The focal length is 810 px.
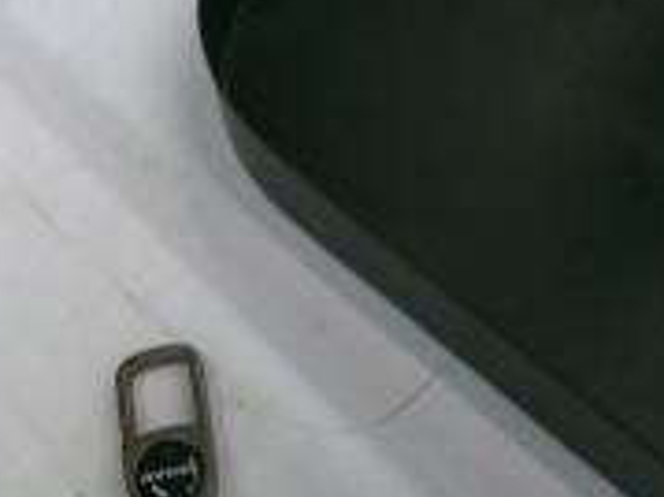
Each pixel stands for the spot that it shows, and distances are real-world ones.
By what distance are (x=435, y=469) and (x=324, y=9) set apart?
0.14m

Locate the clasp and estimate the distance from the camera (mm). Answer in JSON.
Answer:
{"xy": [165, 461], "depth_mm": 177}

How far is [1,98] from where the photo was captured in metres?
0.24

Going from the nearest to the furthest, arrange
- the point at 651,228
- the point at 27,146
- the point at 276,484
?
the point at 276,484 < the point at 651,228 < the point at 27,146

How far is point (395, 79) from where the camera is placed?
0.23 m

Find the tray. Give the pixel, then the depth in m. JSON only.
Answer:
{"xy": [502, 98], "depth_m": 0.231}

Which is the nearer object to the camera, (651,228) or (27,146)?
(651,228)

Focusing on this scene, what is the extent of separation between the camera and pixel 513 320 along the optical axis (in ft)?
0.65

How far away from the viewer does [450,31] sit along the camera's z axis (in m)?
0.24

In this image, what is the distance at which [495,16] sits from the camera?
0.806ft

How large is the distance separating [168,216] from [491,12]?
114 millimetres

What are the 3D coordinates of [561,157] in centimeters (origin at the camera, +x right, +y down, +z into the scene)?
(6.0, -2.4, 22.0)

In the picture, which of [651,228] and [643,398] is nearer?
[643,398]

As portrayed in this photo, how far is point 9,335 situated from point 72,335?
1.7cm

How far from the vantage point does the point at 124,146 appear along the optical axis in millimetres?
230

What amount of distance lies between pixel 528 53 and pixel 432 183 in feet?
0.17

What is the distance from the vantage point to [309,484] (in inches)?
7.14

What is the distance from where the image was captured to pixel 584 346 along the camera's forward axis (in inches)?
7.63

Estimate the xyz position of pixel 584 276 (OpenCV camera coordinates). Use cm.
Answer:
(6.1, 0.7, 20.3)
